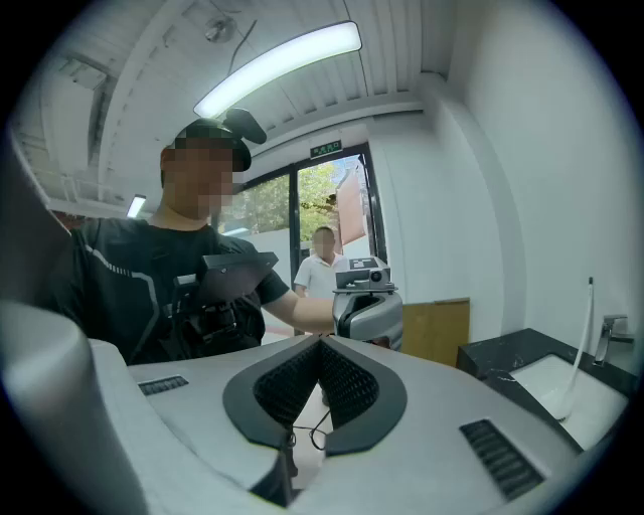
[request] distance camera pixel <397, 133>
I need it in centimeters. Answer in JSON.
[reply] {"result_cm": 116.8}
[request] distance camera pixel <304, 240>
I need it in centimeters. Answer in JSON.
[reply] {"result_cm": 180.1}
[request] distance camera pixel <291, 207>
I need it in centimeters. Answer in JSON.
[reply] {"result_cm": 187.7}
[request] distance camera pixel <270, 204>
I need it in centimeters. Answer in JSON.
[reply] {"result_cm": 202.5}
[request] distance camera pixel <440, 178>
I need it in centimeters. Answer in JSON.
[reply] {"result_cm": 101.5}
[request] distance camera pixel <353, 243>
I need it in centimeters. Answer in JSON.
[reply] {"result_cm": 156.0}
